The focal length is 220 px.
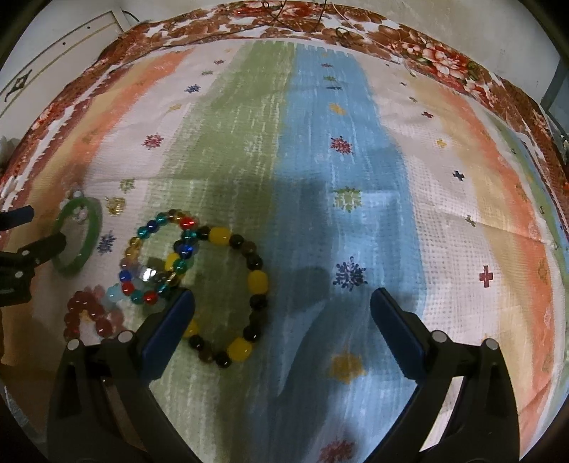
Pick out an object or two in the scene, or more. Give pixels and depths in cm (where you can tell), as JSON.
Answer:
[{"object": "striped cloth", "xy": [338, 177], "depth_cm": 16.6}, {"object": "yellow-and-dark bead bracelet", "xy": [245, 285]}]

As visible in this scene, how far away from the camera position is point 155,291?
0.112 meters

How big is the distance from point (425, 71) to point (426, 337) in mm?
633

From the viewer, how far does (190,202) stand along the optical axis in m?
0.152

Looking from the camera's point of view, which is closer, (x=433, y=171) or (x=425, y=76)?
(x=433, y=171)

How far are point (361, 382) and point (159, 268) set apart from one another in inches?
5.64

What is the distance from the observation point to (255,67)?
268mm

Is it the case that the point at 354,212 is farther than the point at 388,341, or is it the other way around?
the point at 354,212

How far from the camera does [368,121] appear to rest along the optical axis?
8.22 inches

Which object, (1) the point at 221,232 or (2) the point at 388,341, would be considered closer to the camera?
(2) the point at 388,341

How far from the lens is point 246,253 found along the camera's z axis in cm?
13.2

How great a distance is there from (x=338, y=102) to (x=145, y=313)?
280 millimetres

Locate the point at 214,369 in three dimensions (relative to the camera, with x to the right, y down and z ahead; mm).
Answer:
(-41, 81, 104)

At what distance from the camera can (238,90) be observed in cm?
23.1

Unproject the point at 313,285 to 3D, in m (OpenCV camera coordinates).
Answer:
(0.018, 0.034, 0.130)

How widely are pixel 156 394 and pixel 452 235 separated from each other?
0.252 meters

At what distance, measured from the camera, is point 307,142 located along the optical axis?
185 millimetres

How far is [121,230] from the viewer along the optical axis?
13.8 centimetres
